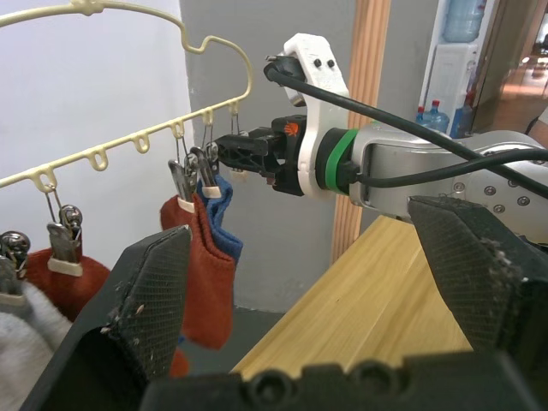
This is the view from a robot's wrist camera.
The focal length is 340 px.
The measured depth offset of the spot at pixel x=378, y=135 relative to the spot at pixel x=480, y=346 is 14.4 cm.
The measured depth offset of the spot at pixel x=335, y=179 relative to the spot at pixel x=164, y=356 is 16.1 cm.
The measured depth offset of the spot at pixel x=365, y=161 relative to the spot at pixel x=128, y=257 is 14.4 cm.
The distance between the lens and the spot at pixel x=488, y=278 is 6.8 cm.
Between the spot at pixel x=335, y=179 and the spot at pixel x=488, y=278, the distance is 17.3 cm.
